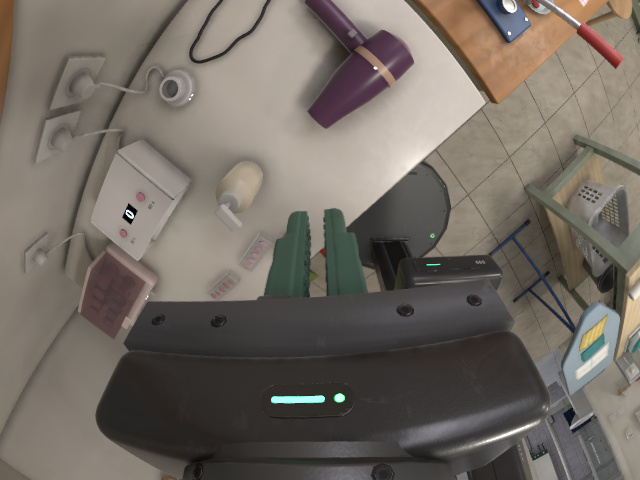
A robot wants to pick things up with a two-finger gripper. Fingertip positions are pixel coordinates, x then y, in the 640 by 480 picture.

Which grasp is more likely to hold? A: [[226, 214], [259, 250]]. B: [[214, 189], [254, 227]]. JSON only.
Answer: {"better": "B", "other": "finger_hits_object"}

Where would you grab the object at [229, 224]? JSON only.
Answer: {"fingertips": [[219, 192], [247, 225]]}

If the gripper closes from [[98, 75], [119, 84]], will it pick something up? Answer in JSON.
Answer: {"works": false, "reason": "blocked"}

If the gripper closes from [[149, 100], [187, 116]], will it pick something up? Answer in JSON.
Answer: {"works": false, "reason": "slips"}

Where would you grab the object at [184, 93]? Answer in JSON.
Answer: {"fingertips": [[163, 106], [183, 64]]}

